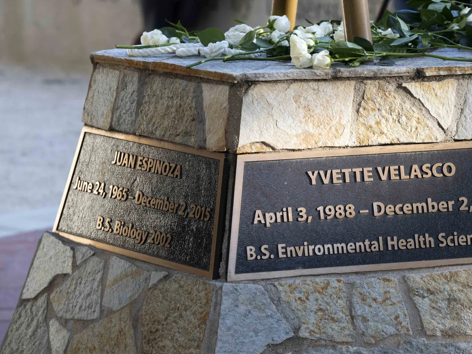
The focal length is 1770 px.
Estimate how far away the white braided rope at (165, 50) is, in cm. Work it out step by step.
Edges: (126, 49), (202, 46)
True size ≈ 14.2 cm
Apparent size = √((202 − 126)² + (49 − 46)²) = 76 px
Depth = focal length × true size / apparent size = 1770 × 14.2 / 76 = 330.7 cm
